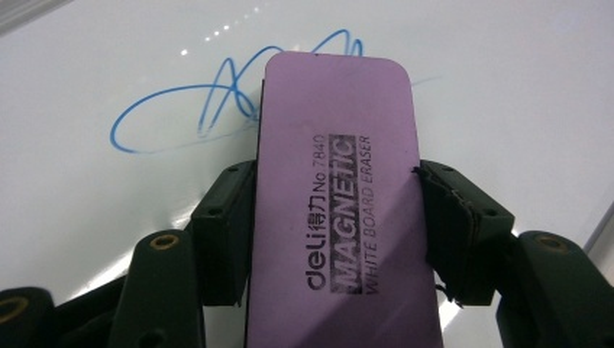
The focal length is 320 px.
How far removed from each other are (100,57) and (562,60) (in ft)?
0.718

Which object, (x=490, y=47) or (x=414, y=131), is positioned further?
(x=490, y=47)

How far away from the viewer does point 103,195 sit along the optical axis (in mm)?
117

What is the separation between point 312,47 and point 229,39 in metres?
0.039

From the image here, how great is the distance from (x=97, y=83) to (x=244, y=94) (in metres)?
0.063

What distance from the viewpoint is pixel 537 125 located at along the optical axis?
5.49 inches

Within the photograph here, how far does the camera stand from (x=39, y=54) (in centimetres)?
13.7

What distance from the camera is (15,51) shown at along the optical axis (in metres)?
0.137

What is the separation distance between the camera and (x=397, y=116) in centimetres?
9.3

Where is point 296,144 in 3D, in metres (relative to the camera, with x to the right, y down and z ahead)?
(-0.003, -0.008, 0.087)

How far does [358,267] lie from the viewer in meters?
0.077

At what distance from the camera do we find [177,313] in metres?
0.048

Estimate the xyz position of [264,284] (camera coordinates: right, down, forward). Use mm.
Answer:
(-10, 26, 74)

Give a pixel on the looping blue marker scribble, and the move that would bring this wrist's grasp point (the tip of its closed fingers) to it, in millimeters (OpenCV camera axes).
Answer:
(181, 109), offset (-62, -35, 18)

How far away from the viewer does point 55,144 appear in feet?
0.403

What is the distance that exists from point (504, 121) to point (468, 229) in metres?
0.098

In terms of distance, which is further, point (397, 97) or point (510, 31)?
point (510, 31)

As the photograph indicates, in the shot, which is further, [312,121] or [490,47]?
[490,47]

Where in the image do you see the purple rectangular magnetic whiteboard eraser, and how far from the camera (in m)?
(341, 210), 0.082 m
